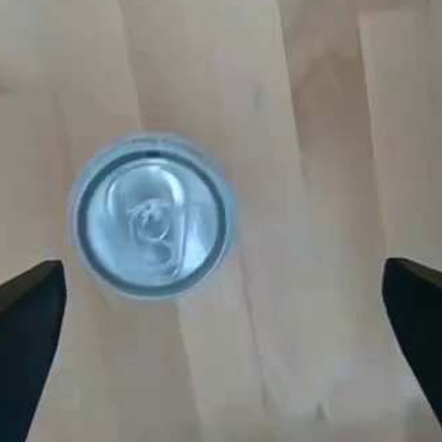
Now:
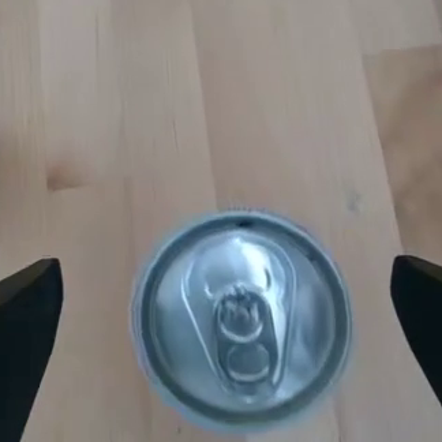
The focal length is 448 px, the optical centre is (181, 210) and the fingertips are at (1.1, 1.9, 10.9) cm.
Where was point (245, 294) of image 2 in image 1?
[155, 209]
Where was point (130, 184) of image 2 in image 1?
[57, 97]
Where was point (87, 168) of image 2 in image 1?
[14, 82]
